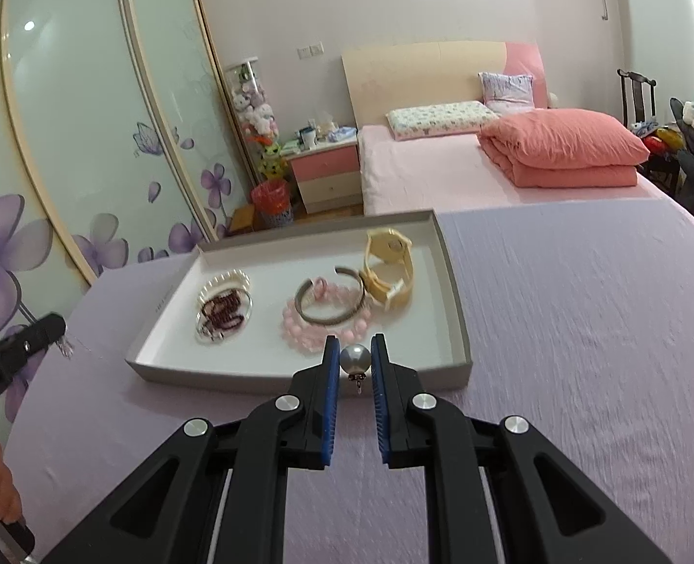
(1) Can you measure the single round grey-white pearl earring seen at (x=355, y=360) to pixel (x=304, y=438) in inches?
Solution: 2.3 inches
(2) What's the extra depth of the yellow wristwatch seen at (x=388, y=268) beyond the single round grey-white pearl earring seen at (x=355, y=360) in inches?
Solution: 7.6 inches
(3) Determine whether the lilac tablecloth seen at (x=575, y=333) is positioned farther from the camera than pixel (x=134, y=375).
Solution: No
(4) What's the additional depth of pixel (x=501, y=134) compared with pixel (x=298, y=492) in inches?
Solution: 32.8 inches
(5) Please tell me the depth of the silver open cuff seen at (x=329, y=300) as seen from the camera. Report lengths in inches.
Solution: 11.7 inches
